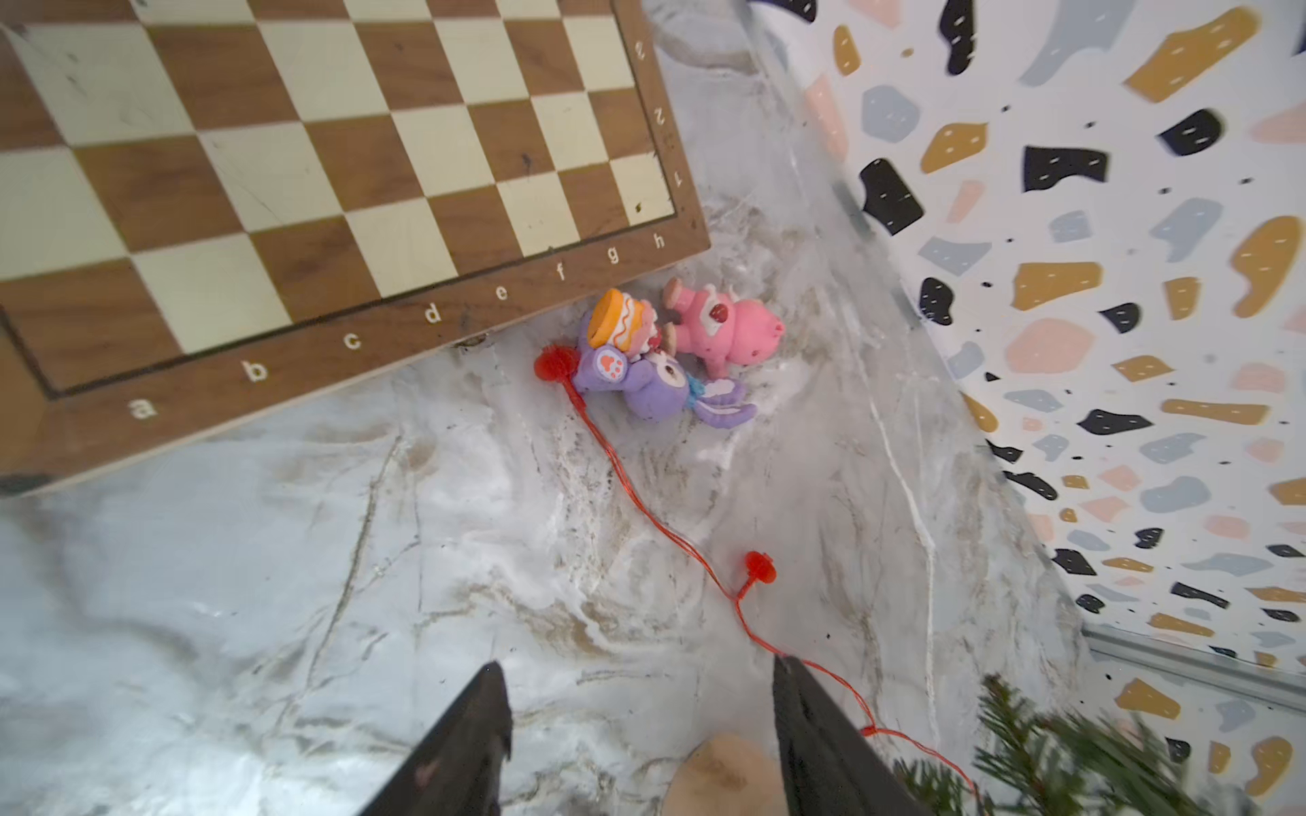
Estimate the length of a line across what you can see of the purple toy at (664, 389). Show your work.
Real size ≈ 2.7 cm
Edge pixels: (653, 420), (676, 361)
Apparent size = √((676 - 653)² + (420 - 361)²) = 63 px
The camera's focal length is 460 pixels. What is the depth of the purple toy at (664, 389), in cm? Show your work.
Depth = focal length · real size / apparent size = 460 · 2.7 / 63 = 19.7 cm
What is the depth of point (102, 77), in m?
0.12
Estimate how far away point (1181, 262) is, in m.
0.28
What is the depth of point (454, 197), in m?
0.16
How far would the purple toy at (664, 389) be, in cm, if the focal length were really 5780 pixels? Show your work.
Depth = focal length · real size / apparent size = 5780 · 2.7 / 63 = 247.7 cm
